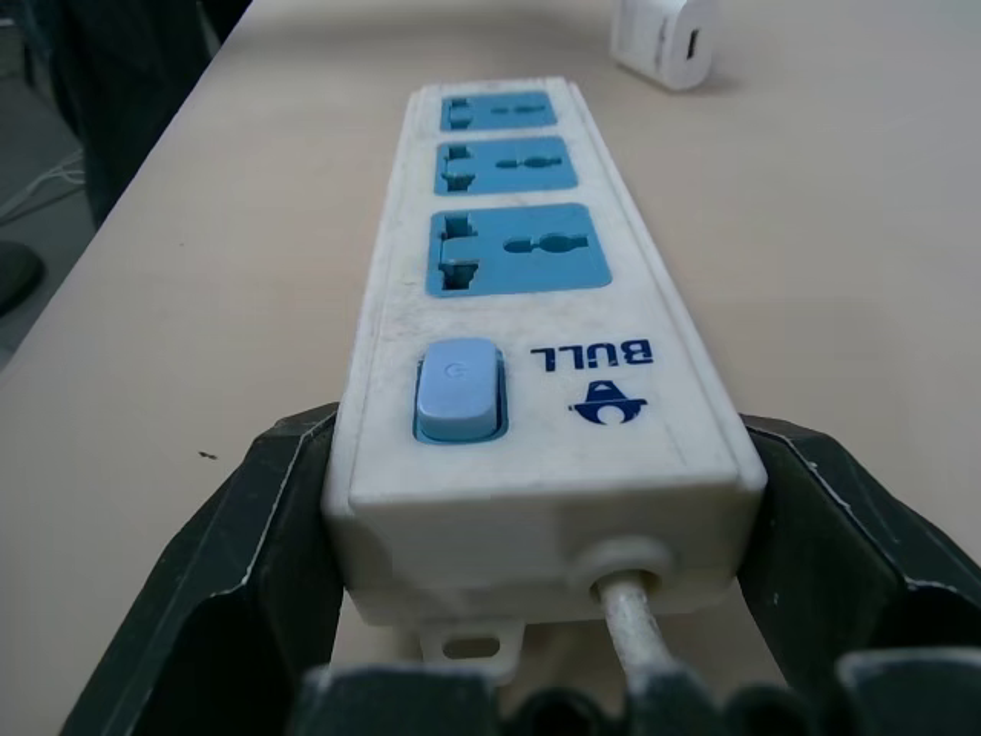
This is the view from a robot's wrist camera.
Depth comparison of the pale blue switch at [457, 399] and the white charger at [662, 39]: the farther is the white charger.
